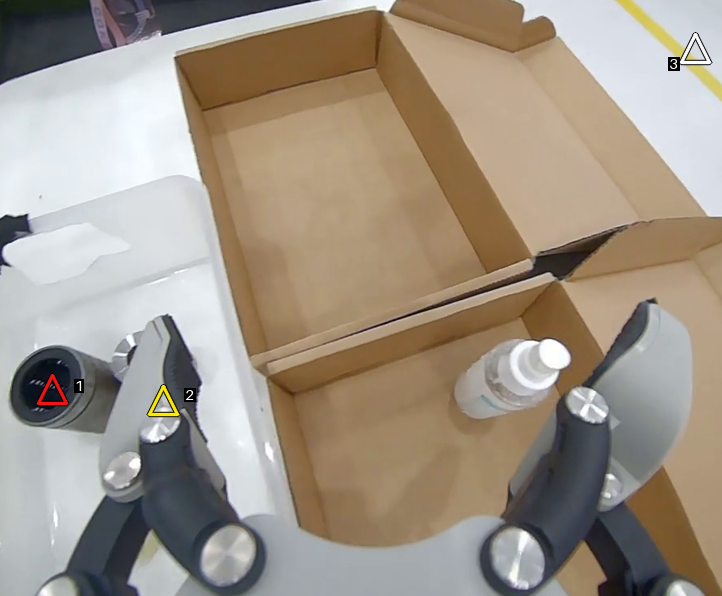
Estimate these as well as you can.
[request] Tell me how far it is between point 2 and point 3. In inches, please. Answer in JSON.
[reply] {"estimate_in": 86.6}
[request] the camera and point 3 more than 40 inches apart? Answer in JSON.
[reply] {"estimate": true}
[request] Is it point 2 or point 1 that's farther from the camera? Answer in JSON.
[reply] {"estimate": "point 1"}
